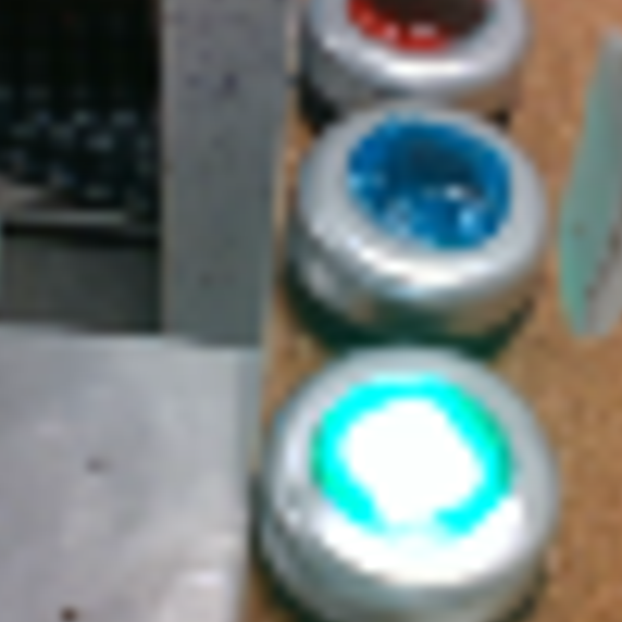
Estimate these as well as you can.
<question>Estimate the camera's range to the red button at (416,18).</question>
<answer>381 mm</answer>
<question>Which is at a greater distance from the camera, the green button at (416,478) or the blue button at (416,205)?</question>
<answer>The blue button</answer>
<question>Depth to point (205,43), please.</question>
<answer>1395 mm</answer>
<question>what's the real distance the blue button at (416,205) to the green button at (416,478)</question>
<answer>80 mm</answer>
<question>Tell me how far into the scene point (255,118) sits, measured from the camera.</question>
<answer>1474 mm</answer>
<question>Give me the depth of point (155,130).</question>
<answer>1975 mm</answer>
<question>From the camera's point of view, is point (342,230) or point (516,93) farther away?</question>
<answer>Point (516,93)</answer>
